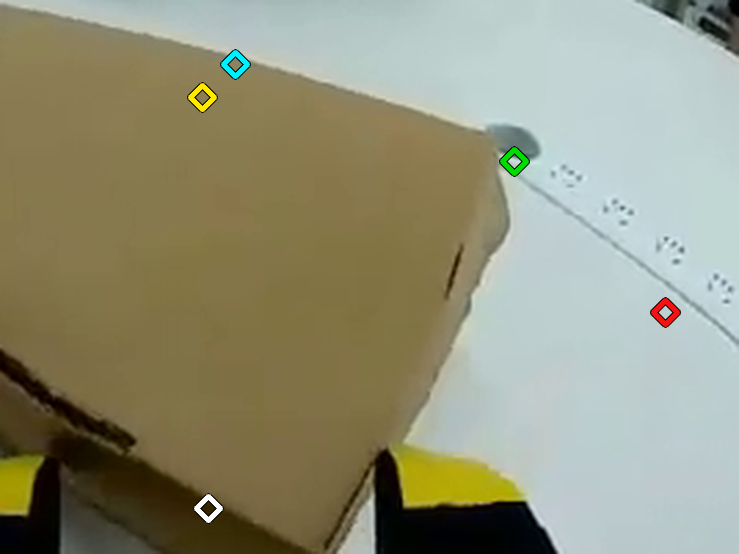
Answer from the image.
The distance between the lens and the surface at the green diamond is 14 in.
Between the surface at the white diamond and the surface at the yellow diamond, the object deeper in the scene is the surface at the yellow diamond.
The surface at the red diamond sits 11 in from the camera.
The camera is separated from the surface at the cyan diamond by 8 in.
